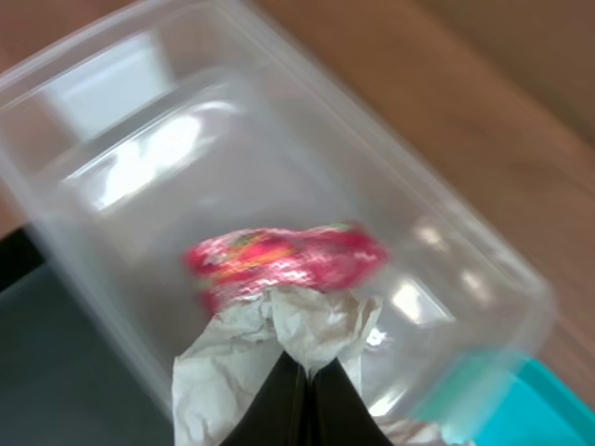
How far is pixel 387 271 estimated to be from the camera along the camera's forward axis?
318 mm

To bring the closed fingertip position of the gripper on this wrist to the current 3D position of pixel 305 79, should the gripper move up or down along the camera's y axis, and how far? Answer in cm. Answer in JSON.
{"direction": "up", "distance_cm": 13.2}

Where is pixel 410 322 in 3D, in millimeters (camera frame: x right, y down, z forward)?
(87, 76, 304)

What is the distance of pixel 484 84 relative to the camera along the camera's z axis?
404 mm

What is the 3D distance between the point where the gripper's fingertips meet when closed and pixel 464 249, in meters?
0.180

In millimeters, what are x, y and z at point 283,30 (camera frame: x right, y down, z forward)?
(-14, -200, 417)

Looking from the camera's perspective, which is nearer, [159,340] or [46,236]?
[46,236]

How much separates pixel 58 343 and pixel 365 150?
256 millimetres

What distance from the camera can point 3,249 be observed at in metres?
0.280

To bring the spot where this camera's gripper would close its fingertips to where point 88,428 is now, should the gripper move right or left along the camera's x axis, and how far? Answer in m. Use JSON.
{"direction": "left", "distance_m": 0.142}

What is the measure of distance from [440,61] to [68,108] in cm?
34.6

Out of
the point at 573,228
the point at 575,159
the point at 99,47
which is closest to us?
the point at 99,47

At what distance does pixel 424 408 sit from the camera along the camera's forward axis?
10.78 inches

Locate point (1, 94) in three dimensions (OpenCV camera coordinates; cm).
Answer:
(-18.1, -7.9, 25.1)

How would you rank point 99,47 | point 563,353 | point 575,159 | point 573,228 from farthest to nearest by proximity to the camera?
point 575,159
point 573,228
point 563,353
point 99,47

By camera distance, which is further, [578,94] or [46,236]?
[578,94]

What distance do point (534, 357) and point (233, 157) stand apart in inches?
11.54

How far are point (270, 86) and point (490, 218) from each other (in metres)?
0.220

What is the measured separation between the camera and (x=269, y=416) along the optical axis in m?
0.062

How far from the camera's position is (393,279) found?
316 millimetres

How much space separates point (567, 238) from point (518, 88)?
15.8cm

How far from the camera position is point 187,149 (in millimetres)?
352

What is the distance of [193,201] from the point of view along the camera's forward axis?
0.335m

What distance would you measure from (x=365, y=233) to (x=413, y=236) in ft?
0.123

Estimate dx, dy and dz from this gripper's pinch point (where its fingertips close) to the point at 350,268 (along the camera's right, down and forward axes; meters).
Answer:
(0.037, -0.001, 0.198)

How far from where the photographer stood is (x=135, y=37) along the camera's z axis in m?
0.286

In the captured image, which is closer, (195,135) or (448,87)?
(195,135)
